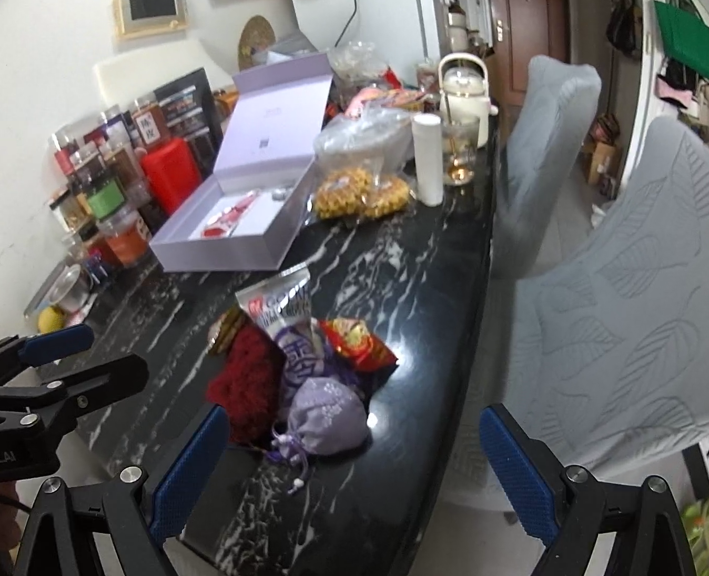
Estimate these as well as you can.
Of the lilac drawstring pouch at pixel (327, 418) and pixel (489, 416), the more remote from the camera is the lilac drawstring pouch at pixel (327, 418).
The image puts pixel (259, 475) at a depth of 23.4 cm.
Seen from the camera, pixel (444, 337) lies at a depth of 30.3 cm.
